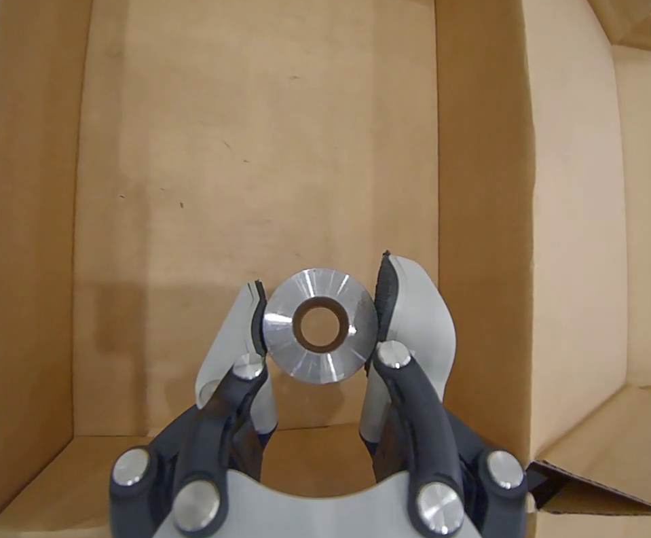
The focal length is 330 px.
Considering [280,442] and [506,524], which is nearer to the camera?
[506,524]

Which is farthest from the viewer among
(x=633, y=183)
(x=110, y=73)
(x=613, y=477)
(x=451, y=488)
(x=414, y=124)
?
(x=633, y=183)

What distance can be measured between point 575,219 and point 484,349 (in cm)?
9.0

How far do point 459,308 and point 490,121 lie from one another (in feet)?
0.338

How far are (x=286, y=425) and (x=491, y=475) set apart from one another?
13.5 cm

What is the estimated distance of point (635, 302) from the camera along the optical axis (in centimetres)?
26.4

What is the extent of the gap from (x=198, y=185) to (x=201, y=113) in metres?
0.040

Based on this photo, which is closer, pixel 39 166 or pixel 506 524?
pixel 506 524

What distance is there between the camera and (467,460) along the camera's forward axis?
72mm

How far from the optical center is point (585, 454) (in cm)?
14.6

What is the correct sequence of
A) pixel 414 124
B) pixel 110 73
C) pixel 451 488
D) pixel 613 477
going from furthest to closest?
pixel 414 124 > pixel 110 73 > pixel 613 477 > pixel 451 488

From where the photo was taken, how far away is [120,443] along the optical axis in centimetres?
15.4

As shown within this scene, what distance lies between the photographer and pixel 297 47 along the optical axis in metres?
0.192

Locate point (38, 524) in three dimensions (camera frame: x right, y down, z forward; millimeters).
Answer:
(-97, 86, 99)

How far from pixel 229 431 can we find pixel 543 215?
159 millimetres

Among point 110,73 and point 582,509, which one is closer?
point 582,509

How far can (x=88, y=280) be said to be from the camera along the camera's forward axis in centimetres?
16.2

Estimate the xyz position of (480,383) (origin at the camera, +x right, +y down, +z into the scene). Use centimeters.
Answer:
(8.3, 6.2, 16.9)

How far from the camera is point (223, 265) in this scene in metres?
0.178

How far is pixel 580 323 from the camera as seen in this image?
0.172 meters

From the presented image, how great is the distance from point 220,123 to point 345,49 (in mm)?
90

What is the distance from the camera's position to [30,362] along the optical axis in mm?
124

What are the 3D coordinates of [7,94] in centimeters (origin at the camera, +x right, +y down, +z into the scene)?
(-11.4, -6.3, 11.2)
